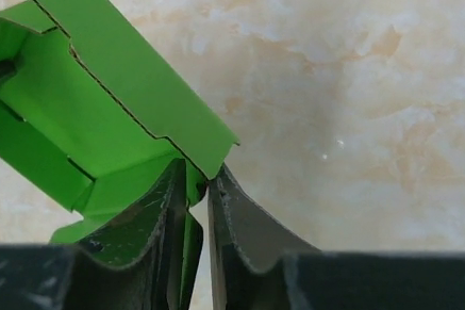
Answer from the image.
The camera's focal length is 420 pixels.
axial distance tip to the green box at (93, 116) (inches)	2
sideways alignment to the green box (inches; positive means right)	-2
